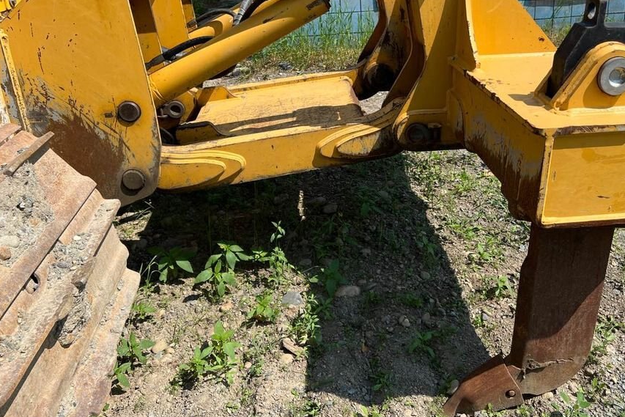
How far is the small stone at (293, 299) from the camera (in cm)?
240.6
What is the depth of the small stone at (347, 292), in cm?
244.9
